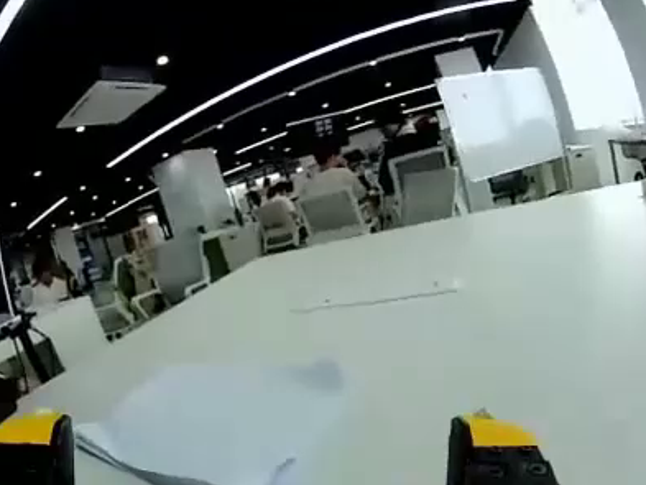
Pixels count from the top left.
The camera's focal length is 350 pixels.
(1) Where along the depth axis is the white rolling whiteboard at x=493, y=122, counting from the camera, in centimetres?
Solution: 176.3 centimetres
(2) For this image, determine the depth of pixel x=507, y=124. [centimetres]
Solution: 177.8 centimetres
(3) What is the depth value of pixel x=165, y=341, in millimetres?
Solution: 632 millimetres
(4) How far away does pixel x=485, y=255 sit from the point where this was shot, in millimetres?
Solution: 629 millimetres
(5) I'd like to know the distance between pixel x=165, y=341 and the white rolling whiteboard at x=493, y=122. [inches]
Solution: 77.6 inches
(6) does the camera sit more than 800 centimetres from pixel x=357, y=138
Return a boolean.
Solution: false
